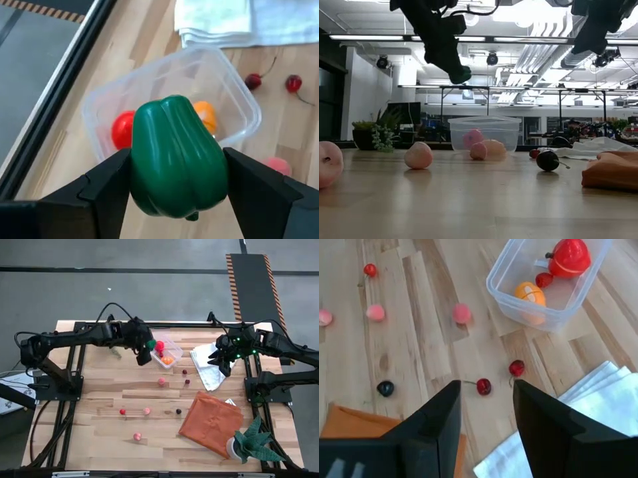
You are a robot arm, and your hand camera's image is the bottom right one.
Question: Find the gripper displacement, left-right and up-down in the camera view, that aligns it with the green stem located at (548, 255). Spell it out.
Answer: eleven centimetres right; seven centimetres up

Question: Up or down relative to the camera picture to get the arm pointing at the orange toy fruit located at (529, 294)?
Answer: up

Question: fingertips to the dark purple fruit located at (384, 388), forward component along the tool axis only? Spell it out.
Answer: twenty-two centimetres

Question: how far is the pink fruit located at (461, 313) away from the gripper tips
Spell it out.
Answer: twenty-eight centimetres

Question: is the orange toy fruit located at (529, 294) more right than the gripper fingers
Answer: yes

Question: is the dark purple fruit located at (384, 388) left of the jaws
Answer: yes

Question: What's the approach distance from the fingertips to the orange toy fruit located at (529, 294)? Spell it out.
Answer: twenty-five centimetres

